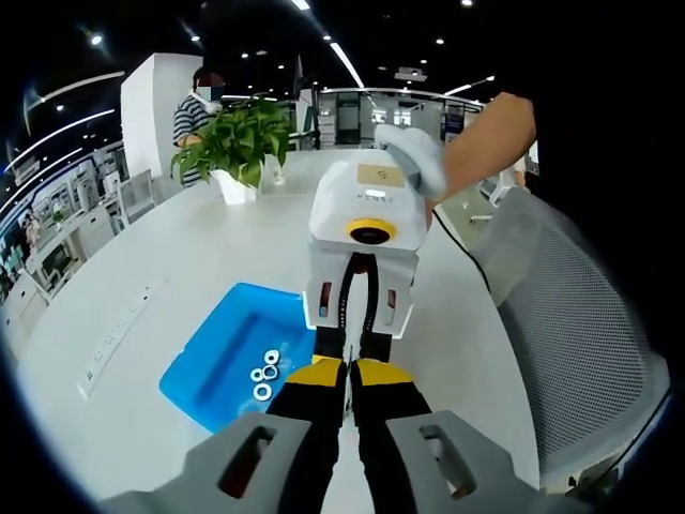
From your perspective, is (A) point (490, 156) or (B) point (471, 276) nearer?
(A) point (490, 156)

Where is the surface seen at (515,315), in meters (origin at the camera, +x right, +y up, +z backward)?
(0.257, -0.089, -0.265)

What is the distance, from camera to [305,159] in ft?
4.288

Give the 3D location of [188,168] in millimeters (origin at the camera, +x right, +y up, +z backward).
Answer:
(-425, 238, -465)

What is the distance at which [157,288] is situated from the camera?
31.5cm

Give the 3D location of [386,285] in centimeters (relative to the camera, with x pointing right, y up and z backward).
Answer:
(3.0, -2.1, -16.6)

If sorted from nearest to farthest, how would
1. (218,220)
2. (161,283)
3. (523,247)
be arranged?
(523,247)
(161,283)
(218,220)

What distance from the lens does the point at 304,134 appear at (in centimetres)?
168.0

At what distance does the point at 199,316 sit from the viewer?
0.890 feet

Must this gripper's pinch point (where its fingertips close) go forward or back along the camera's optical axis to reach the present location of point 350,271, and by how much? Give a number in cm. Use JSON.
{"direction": "forward", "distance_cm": 5.8}

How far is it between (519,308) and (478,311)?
0.075 m

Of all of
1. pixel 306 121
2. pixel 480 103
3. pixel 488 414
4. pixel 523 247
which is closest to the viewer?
pixel 488 414

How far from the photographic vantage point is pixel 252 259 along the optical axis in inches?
15.48

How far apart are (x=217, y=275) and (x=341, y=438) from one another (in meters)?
0.326

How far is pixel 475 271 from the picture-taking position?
1.148 ft

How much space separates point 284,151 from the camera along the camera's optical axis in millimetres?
615

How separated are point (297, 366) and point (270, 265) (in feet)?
0.681

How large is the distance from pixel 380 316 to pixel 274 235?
368 millimetres

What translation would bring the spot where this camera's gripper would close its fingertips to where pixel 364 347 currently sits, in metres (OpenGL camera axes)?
(0.009, -0.007, -0.038)

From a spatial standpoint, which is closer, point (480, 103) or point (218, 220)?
point (218, 220)

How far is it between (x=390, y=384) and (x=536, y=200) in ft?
1.241

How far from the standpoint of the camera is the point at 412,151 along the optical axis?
0.393ft

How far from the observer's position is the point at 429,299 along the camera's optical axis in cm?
30.2

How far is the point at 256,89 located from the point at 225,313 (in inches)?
232.83

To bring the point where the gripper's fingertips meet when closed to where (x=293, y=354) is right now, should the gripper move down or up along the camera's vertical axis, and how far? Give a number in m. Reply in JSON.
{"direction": "down", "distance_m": 0.051}

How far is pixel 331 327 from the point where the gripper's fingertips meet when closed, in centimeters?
4.6

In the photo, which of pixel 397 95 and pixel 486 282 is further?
pixel 397 95
